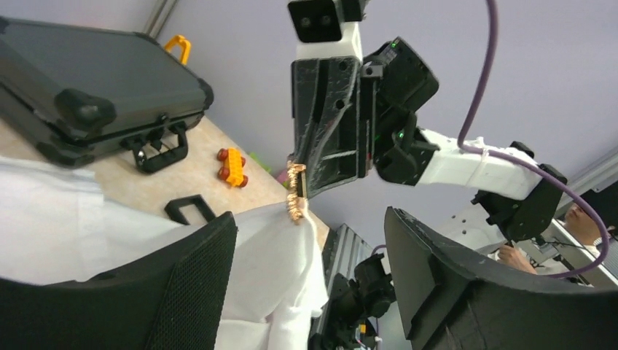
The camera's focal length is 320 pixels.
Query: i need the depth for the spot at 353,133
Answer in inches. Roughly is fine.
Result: Around 10 in.
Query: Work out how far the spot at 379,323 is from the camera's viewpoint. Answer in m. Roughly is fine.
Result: Around 0.70 m.
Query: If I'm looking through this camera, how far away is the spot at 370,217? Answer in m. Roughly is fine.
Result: Around 0.90 m.
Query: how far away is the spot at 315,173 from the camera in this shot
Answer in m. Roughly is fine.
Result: Around 0.22 m.
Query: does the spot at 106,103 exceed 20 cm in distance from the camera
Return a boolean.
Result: True
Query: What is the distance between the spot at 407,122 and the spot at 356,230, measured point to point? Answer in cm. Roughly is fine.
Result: Around 62 cm.
